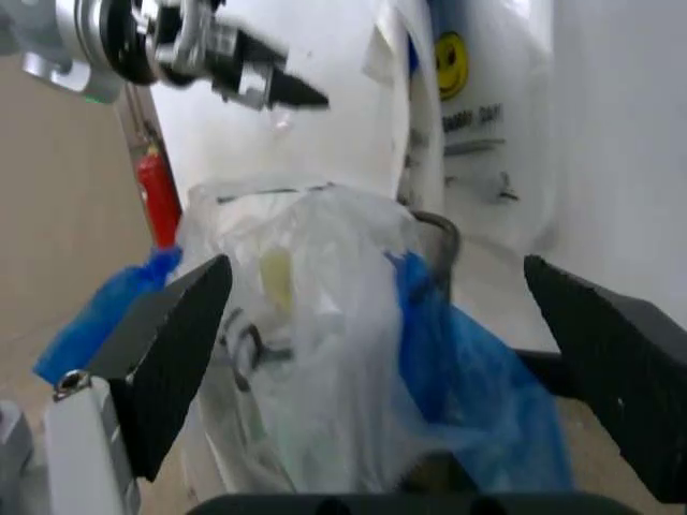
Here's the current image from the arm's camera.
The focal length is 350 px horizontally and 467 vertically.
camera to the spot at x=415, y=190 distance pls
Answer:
45.6 centimetres, roughly.
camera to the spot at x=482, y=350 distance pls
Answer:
17.5 centimetres, roughly.
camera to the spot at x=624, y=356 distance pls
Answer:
8.0 centimetres, roughly.
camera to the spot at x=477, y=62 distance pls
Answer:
40.0 centimetres, roughly.
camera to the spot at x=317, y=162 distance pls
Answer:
65.5 centimetres, roughly.
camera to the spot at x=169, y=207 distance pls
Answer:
101.8 centimetres, roughly.
